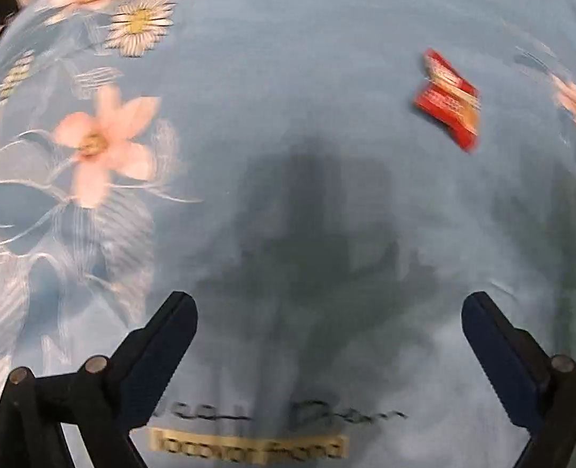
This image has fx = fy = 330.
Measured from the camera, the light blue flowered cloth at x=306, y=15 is 0.240 m away.
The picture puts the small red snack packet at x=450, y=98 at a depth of 0.209 m.
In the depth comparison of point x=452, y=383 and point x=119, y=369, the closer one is point x=119, y=369.
